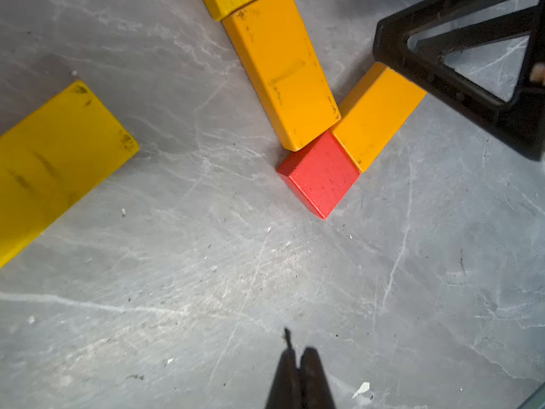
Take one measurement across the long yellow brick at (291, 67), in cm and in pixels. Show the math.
Real size ≈ 3.1 cm
Edge pixels: (254, 86), (316, 56)
Size in pixels = √((316 − 254)² + (86 − 56)²) = 69 px
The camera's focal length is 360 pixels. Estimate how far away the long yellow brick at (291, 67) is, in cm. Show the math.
Depth = focal length × real size ÷ size in pixels = 360 × 3.1 ÷ 69 = 16.2 cm
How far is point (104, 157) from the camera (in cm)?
12.6
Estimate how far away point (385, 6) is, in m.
0.192
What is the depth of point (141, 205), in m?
0.148
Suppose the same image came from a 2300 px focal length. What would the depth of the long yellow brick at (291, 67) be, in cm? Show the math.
Depth = focal length × real size ÷ size in pixels = 2300 × 3.1 ÷ 69 = 103.3 cm
